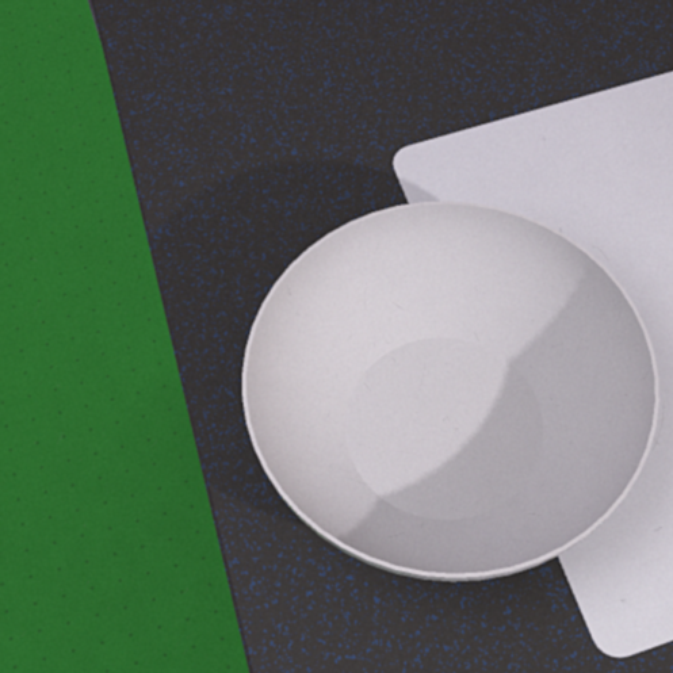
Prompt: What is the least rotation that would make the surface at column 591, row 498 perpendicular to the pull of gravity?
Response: Approximately 53°

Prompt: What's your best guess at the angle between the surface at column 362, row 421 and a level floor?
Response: Approximately 0°

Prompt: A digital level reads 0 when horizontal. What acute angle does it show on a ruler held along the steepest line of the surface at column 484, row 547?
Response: Approximately 43°

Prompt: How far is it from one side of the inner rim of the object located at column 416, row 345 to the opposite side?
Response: Approximately 18.6 centimetres

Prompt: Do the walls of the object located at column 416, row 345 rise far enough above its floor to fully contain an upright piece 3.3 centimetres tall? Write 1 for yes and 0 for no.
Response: 1

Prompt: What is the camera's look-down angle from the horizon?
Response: Approximately 62°

